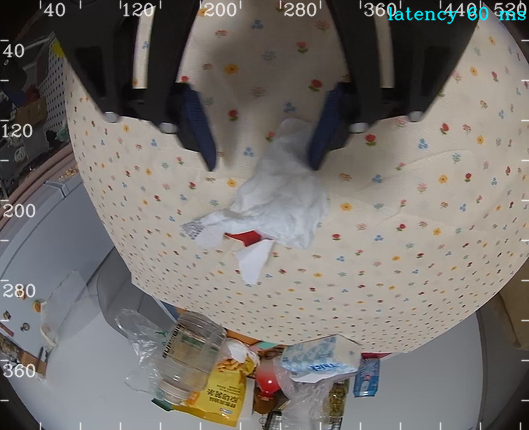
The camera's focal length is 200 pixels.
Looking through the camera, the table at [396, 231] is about 0.143 metres away.
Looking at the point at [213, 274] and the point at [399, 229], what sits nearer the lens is the point at [399, 229].
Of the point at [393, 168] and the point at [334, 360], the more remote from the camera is the point at [334, 360].
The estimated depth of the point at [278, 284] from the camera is 0.230 metres.
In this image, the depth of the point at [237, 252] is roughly 0.167 metres.
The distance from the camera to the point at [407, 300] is 0.197 metres.
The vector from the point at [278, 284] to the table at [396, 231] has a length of 0.144 metres.
